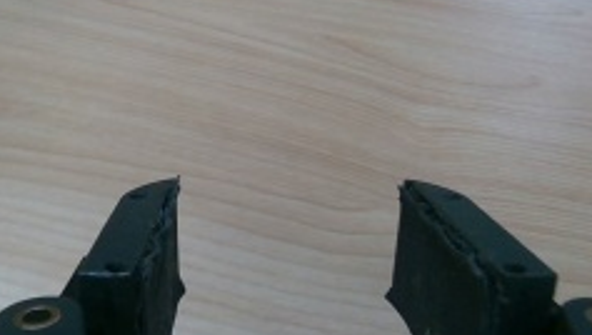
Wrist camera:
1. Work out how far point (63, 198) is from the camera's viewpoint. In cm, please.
Approx. 19.1 cm
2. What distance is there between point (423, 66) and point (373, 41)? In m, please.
Approx. 0.027 m
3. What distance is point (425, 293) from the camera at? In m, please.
Approx. 0.093 m
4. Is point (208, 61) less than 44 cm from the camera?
Yes
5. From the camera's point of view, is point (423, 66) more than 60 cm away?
No
